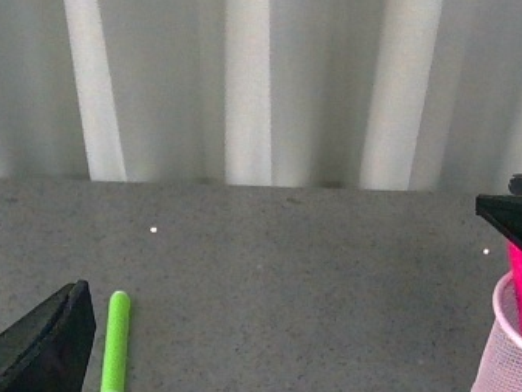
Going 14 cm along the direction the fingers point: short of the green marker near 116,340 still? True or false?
true
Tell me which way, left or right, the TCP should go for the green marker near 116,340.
left
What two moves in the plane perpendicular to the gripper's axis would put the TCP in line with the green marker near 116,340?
left: 12.8 cm; down: 25.6 cm
